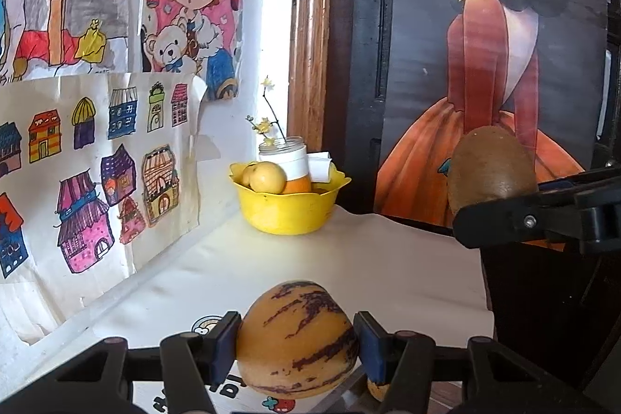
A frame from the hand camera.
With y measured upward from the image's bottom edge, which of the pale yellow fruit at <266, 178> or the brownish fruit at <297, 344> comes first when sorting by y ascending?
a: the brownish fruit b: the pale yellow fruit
a
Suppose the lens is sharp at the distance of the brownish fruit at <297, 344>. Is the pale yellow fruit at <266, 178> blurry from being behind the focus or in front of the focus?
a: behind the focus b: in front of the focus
a
